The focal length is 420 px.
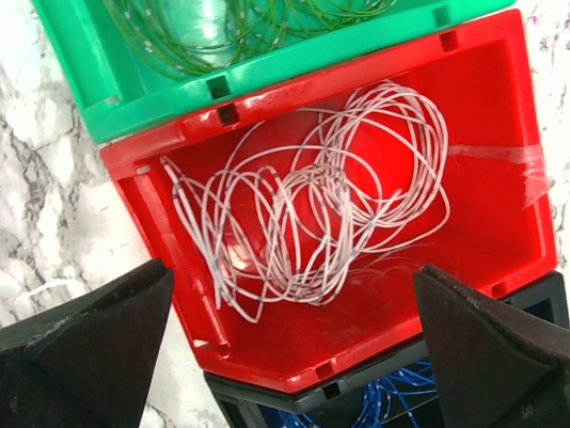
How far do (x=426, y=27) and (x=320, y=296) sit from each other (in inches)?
4.95

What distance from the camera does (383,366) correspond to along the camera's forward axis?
18.1 cm

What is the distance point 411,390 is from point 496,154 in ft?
0.561

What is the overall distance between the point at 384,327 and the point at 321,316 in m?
0.036

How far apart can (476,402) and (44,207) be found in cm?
21.2

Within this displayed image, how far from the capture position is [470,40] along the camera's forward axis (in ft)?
0.520

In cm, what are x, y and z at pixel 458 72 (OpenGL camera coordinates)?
(8.2, 6.7, -19.3)

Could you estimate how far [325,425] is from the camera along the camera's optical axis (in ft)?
0.873

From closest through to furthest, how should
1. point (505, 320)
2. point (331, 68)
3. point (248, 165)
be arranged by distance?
point (505, 320), point (331, 68), point (248, 165)

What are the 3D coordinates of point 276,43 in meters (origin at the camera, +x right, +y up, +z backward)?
(-0.004, 0.089, -0.218)

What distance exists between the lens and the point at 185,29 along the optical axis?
0.689 ft

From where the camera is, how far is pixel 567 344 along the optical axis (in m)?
0.072

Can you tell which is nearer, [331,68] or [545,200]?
[331,68]

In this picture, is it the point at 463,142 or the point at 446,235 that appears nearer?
the point at 463,142

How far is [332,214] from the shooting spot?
0.243 m

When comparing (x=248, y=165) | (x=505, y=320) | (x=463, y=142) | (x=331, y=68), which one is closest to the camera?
(x=505, y=320)

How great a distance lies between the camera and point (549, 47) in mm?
252

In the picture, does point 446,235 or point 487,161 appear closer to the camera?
point 487,161

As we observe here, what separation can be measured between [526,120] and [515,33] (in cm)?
3.5

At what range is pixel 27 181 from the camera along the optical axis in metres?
0.213

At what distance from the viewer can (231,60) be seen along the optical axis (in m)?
0.214

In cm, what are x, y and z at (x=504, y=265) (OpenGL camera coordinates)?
(10.6, -2.5, -19.5)

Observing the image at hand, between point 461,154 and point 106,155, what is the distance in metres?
0.171
